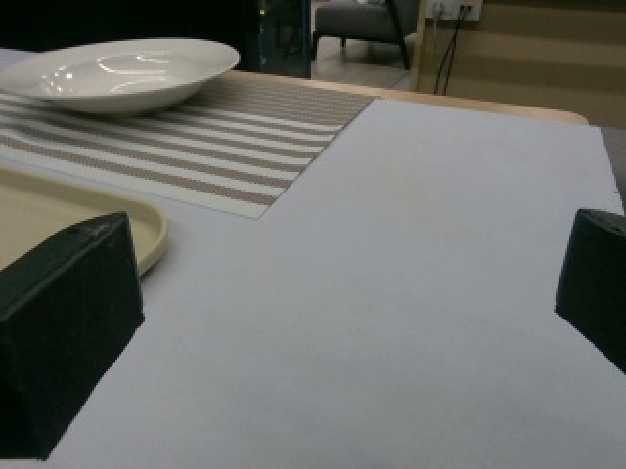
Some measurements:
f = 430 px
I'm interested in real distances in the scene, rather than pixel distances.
What distance is there between point (100, 141) and point (163, 264)? Roughly 175 millimeters in a straight line.
Relative to the camera, is point (75, 159) nearer than point (550, 88)? yep
From where the camera is, is point (427, 28) the more distant one compared to point (163, 264)? yep
Which has the lower depth value, point (100, 141) or point (583, 184)? The closer one is point (583, 184).
Give the depth of point (548, 24) relative to the camera. I'd say 1278 millimeters.
Estimate how far point (75, 159) lies from point (427, 28) in the physical scene. It's about 1375 millimeters.
